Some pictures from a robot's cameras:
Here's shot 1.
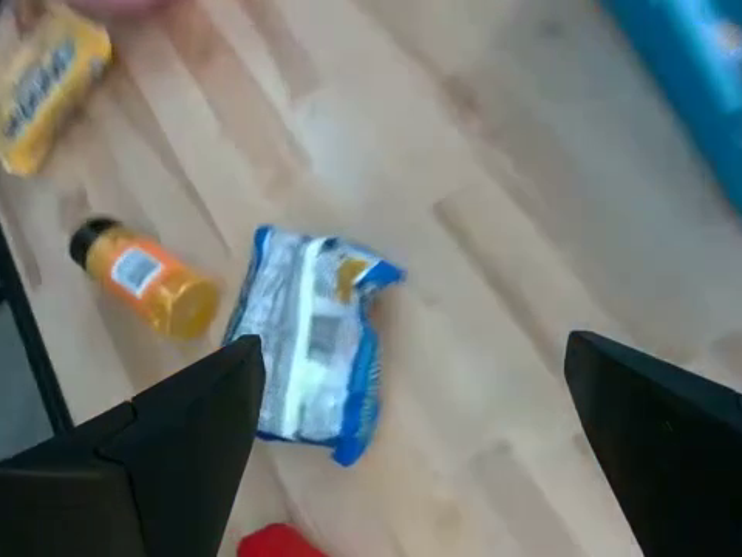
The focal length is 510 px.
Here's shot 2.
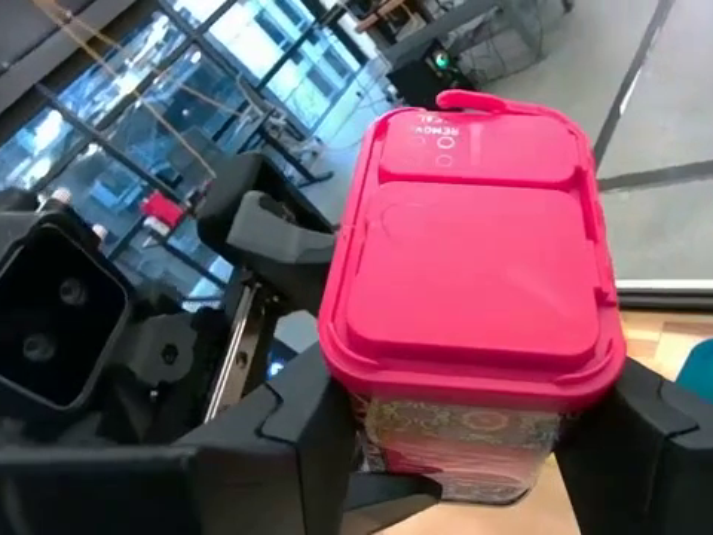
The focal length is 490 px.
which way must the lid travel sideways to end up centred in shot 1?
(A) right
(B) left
(A) right
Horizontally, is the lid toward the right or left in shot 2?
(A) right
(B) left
(A) right
